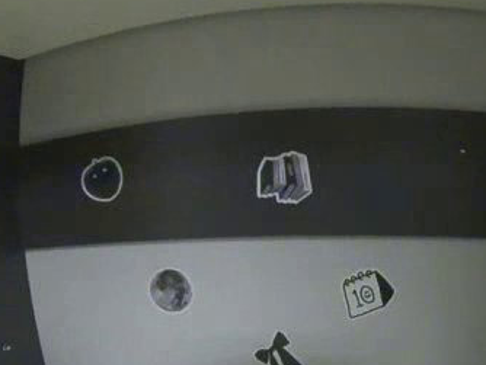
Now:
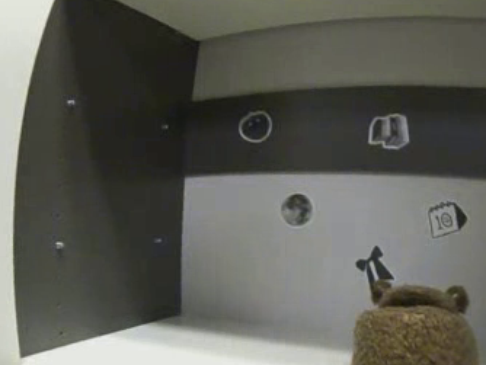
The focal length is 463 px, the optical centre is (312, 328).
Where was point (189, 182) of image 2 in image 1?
[31, 259]
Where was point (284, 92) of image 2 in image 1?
[134, 126]
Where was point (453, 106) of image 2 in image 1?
[367, 138]
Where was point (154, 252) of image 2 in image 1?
[5, 363]
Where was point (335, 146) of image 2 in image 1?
[212, 201]
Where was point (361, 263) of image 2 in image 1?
[263, 355]
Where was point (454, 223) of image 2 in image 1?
[377, 298]
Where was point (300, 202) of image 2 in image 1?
[174, 281]
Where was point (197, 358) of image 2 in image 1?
out of view
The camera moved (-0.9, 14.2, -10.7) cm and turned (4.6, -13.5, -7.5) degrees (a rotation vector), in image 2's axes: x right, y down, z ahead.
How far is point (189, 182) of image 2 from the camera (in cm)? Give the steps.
Same point in image 1: (31, 259)
Lens distortion: too large to triangulate
Depth by eye ≈ 56.2 cm
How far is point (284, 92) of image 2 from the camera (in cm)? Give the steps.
Same point in image 1: (134, 126)
Lens distortion: too large to triangulate
Depth by eye ≈ 49.7 cm
